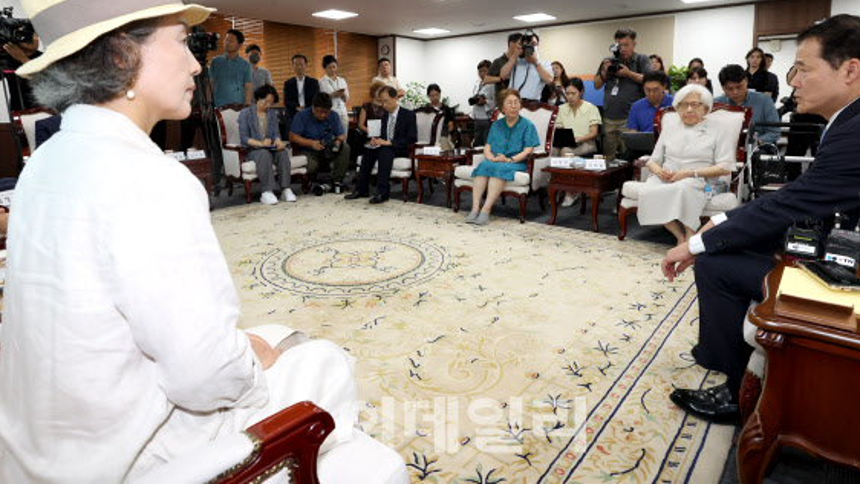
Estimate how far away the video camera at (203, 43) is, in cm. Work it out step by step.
Endpoints: (216, 32), (197, 62)
True size ≈ 29.7 cm
Apparent size = √((216 - 197)² + (62 - 32)²) = 36 px
Focal length ≈ 490 px
Depth = focal length · true size / apparent size = 490 · 29.7 / 36 = 404.2 cm
